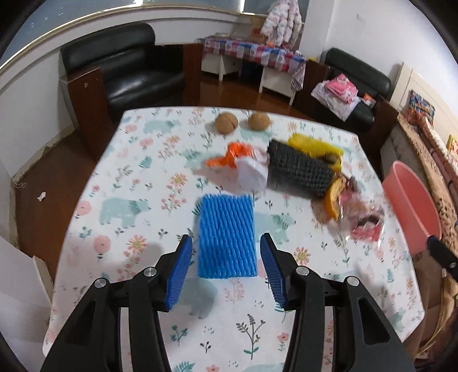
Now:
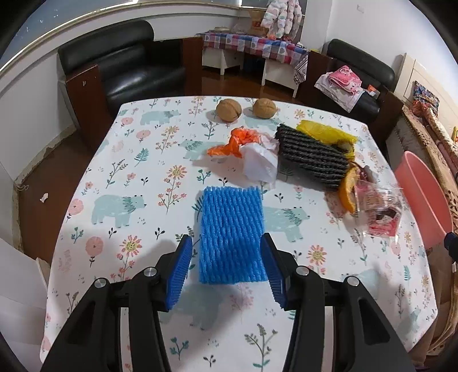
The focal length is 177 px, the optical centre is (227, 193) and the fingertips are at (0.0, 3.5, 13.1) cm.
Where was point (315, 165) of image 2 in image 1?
[302, 176]
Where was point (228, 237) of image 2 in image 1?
[223, 238]
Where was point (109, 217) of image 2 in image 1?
[116, 218]
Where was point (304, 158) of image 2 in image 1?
[292, 169]
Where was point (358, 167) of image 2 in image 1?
[344, 178]
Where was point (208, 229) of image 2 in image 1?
[206, 230]
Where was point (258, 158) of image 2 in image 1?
[251, 170]
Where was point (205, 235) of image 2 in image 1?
[203, 236]
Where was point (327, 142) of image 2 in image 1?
[315, 154]
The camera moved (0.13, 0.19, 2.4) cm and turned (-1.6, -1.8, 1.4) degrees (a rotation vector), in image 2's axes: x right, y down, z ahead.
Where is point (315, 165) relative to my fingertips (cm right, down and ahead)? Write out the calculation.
Match in image 1: (302, 176)
Lens distortion: too large to triangulate
Depth by eye ≈ 16.8 cm
Right of the camera ≈ 9.3 cm
Down from the camera ≈ -3.0 cm
Offset = (right, down, depth) − fingertips = (9.3, -3.0, 16.8) − (0.0, 3.5, 13.1) = (9.3, -6.5, 3.7) cm
Between the fingers? no
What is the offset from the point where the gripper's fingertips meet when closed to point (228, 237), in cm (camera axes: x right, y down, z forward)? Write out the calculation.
Match in image 1: (223, 238)
Lens distortion: small
Corrected for the turn = (223, 238) rotated by (1.6, 1.8, -1.4) degrees = (230, 233)
Parallax in y = 233 − 237 = -4 px, too small to triangulate
Depth by eye ≈ 14.2 cm
Right of the camera = (x − centre x) × depth ÷ focal length = (228 − 227) × 14.2 ÷ 177 = 0.1 cm
Down from the camera = (y − centre y) × depth ÷ focal length = (237 − 193) × 14.2 ÷ 177 = 3.5 cm
Offset = (right, down, depth) − fingertips = (0.1, 3.5, 14.2) − (0.0, 3.5, 13.1) = (0.1, 0.0, 1.1) cm
Between the fingers? maybe
